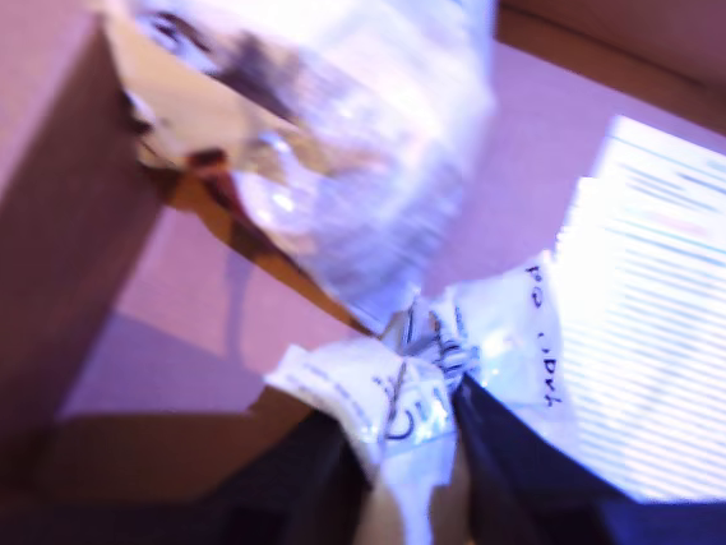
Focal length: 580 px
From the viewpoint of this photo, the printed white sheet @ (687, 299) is 16.7 cm away.
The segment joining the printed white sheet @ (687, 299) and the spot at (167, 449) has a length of 15.6 cm.
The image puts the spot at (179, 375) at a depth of 16.9 cm.
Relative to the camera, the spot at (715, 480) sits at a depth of 16.2 cm.
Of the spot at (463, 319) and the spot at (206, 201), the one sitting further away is the spot at (206, 201).
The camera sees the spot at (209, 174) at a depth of 15.5 cm.
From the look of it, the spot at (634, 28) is 16.9 cm from the camera.
